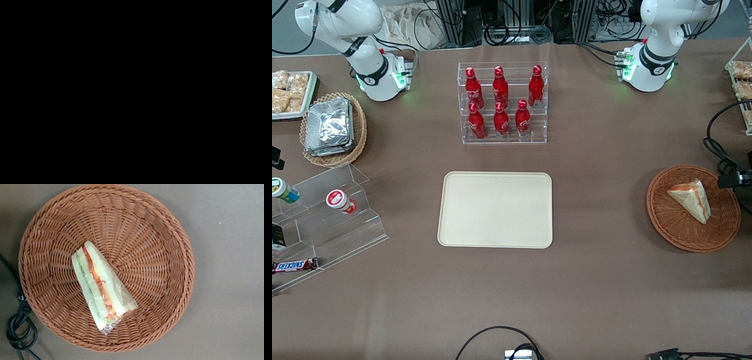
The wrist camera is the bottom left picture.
(1) What's the actual width across the sandwich at pixel (102, 287)? Measure in centimeters.
Solution: Approximately 6.6 cm.
(2) what is distance between the sandwich at pixel (102, 287) and the basket at pixel (158, 213)
Measure in centimeters.
Solution: Approximately 14.5 cm.
